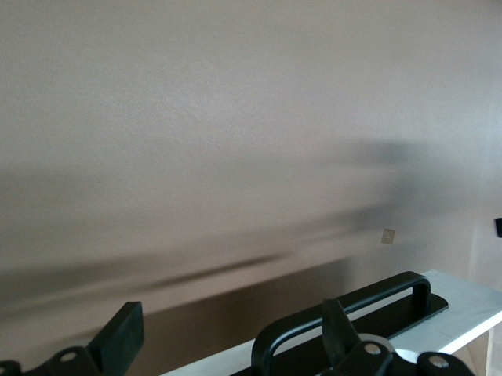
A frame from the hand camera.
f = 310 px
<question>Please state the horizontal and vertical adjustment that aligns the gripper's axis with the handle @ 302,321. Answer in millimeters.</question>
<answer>Right: 43 mm, down: 27 mm</answer>
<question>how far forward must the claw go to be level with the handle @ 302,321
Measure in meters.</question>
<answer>0.034 m</answer>
